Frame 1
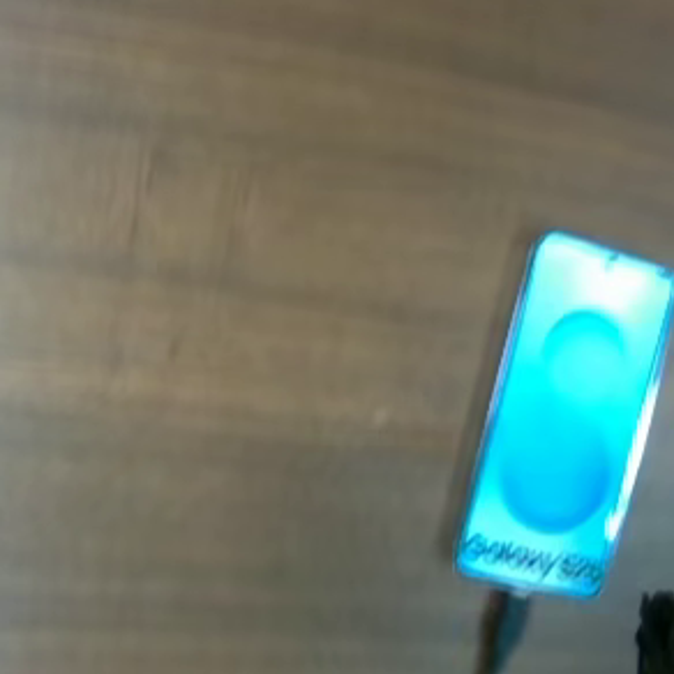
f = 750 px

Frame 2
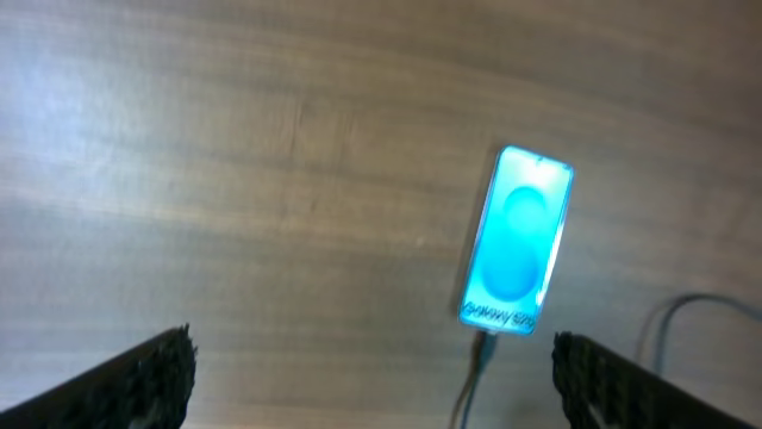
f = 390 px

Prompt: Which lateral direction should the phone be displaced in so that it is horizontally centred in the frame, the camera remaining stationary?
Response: Left

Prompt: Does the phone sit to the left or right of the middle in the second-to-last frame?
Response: Right

